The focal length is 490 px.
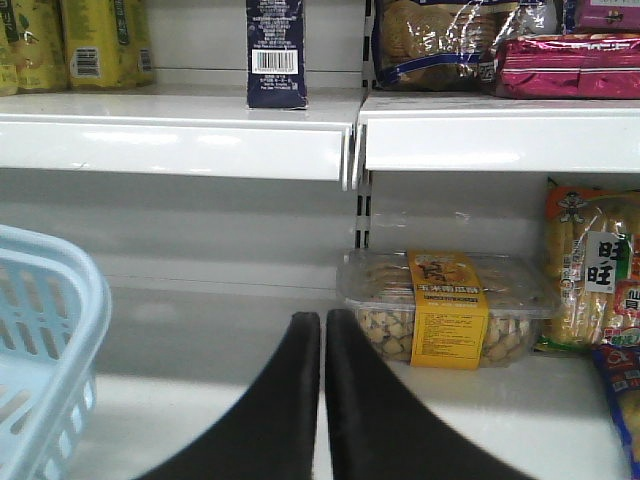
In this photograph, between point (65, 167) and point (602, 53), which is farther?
point (602, 53)

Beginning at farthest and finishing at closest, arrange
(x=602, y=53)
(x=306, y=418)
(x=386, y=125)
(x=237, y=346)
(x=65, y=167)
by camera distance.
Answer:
(x=237, y=346) → (x=602, y=53) → (x=65, y=167) → (x=386, y=125) → (x=306, y=418)

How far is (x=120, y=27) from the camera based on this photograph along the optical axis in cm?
52.4

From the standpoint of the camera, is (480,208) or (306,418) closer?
(306,418)

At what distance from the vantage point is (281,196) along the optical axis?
0.669m

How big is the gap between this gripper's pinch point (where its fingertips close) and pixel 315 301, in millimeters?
589

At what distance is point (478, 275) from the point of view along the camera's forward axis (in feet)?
1.895

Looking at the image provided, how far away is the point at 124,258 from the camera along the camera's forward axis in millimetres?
728

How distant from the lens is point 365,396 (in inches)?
3.12

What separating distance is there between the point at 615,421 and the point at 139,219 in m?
0.614

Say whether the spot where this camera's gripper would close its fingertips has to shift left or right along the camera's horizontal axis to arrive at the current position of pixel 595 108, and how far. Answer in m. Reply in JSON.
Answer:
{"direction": "right", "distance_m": 0.146}

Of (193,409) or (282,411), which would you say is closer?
(282,411)

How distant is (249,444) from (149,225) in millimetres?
684

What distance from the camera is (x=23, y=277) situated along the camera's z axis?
368 millimetres

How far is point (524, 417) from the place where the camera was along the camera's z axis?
48.8 centimetres

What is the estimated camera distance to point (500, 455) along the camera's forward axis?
1.460ft

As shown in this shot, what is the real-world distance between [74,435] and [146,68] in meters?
0.435

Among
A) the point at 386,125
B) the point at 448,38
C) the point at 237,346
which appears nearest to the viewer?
the point at 386,125

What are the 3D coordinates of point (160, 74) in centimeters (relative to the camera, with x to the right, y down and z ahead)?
(-20.2, -18.7, 62.9)

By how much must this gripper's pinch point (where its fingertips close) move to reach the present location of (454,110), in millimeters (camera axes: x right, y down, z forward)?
(73, -91, 151)

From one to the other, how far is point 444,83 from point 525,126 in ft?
0.838

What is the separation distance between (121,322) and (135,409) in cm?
18.1

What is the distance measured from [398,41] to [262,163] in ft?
0.911

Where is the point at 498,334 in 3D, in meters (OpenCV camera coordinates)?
(0.190, 0.120, 0.533)

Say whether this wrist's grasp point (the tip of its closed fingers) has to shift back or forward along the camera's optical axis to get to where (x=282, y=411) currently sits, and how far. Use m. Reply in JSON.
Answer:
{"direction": "back", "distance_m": 0.046}

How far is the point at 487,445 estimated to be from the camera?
1.496ft

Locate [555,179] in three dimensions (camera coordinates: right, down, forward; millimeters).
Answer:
(283, -52, 604)
